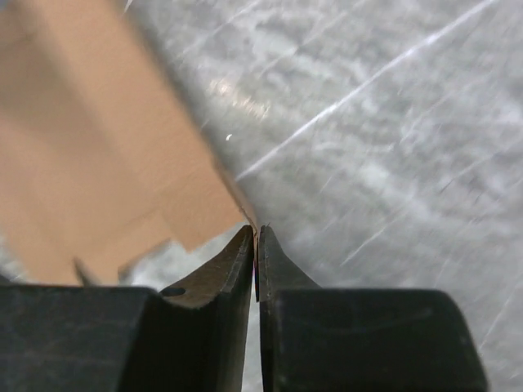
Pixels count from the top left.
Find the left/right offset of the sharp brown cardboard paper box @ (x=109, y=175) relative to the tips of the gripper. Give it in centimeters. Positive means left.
8.8
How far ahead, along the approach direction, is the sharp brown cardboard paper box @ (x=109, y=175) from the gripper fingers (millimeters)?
48
